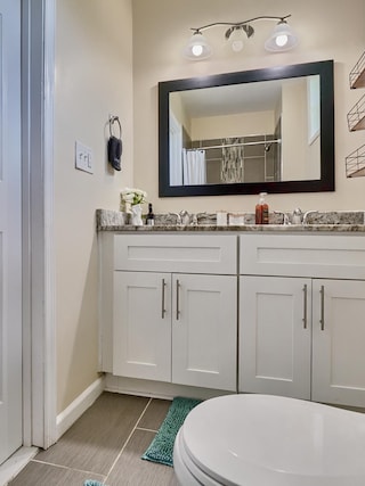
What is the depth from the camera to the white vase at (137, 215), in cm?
187.2
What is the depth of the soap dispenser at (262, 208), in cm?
172.3
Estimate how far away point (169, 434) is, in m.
1.24
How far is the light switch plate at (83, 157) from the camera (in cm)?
142.6
